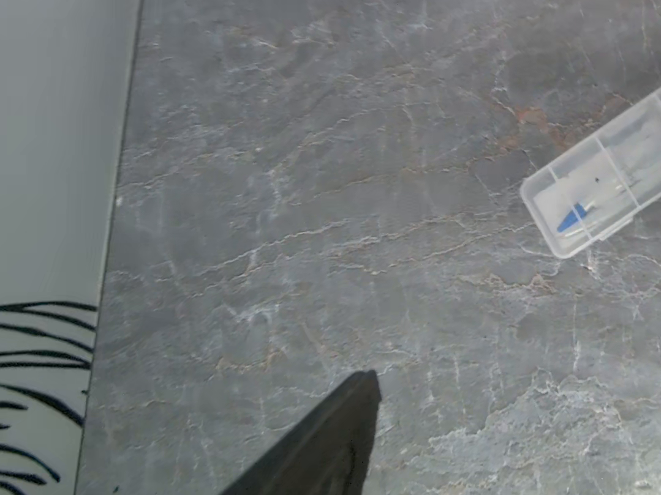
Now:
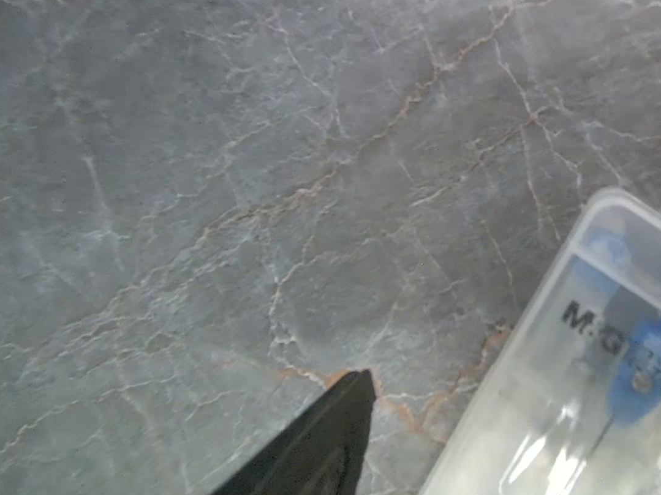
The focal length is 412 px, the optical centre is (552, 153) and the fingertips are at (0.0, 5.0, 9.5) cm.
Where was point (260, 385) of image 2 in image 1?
[480, 110]
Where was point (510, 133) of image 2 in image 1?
[637, 3]
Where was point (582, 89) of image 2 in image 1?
out of view
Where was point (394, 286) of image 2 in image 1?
[564, 67]
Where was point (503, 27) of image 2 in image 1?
out of view
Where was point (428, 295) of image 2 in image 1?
[580, 74]
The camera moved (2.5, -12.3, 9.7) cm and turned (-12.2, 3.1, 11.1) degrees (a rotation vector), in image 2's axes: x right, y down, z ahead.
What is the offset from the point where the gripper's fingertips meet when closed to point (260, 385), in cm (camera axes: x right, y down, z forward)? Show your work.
Same point in image 1: (480, 110)
Lens distortion: small
Without the rotation = (480, 110) rotated by (12.2, -3.1, -11.1) degrees = (437, 35)
Parallax in y = 35 - 385 = -350 px
Pixels from centre = 35 - 153 = -118 px
Depth = (focal length * move down - pixels from centre * move ahead) / parallax = (412 * (-12.3) - (-118) * 9.7) / (-350) = (-5067.6 - (-1144.6)) / (-350) = -3923 / (-350) = 11.2 cm
Right of the camera ≈ -8.0 cm
Down from the camera ≈ 5.9 cm
From the fingertips = (right, down, depth) - fingertips = (-8.0, 5.9, 11.2) - (0.0, 5.0, 9.5) = (-8.0, 0.9, 1.7) cm
Between the fingers? no
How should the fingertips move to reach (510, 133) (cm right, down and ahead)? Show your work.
Same point in image 1: (637, 3)
Lens distortion: small, but non-square pixels can throw off triangulation
Estimated depth ≈ 10.6 cm
Right of the camera = (x - centre x) * depth / focal length = (510 - 552) * 10.6 / 412 = -1.1 cm
Down from the camera = (y - centre y) * depth / focal length = (133 - 153) * 10.6 / 412 = -0.5 cm
From the fingertips = (right, down, depth) - fingertips = (-1.1, -0.5, 10.6) - (0.0, 5.0, 9.5) = (-1.1, -5.5, 1.1) cm
Between the fingers? no
